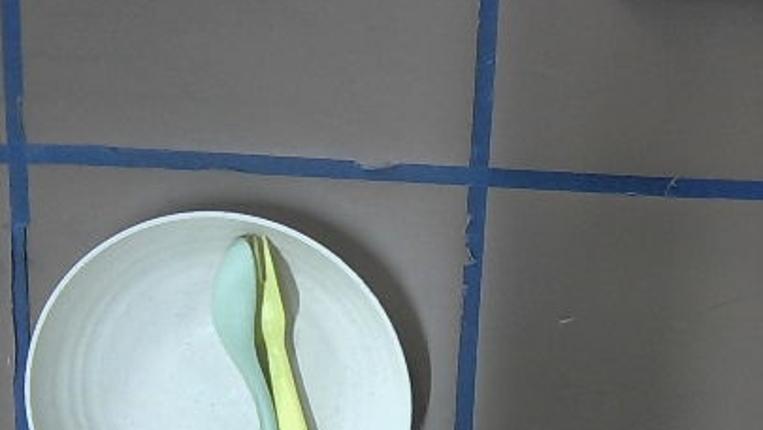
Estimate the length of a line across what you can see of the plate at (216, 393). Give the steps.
True size ≈ 19.8 cm
Edge pixels: (27, 396), (409, 390)
Apparent size = √((409 - 27)² + (396 - 390)²) = 382 px
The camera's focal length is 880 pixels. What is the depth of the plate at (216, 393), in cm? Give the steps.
Depth = focal length × true size / apparent size = 880 × 19.8 / 382 = 45.6 cm
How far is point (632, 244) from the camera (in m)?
0.461
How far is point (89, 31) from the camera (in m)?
0.446
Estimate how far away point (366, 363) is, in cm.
47.1
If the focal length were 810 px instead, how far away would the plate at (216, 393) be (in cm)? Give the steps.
Depth = focal length × true size / apparent size = 810 × 19.8 / 382 = 42.0 cm
